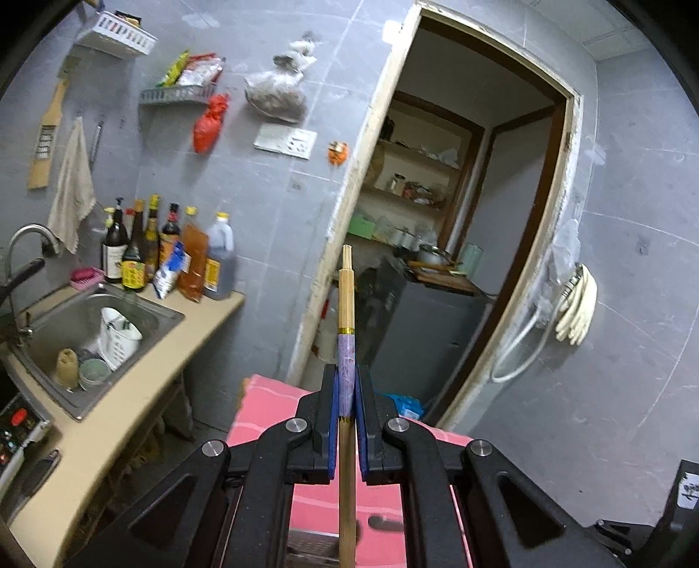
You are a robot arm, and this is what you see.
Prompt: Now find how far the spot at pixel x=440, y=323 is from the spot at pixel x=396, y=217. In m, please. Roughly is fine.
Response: 1.08 m.

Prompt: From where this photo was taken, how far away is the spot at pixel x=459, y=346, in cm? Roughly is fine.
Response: 132 cm.

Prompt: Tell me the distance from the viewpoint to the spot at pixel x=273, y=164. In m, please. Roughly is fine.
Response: 0.68 m.

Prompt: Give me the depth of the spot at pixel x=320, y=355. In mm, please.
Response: 1916 mm.

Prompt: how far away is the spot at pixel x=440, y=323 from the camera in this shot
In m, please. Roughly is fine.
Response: 1.27 m.

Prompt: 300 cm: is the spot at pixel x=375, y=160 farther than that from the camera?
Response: No.

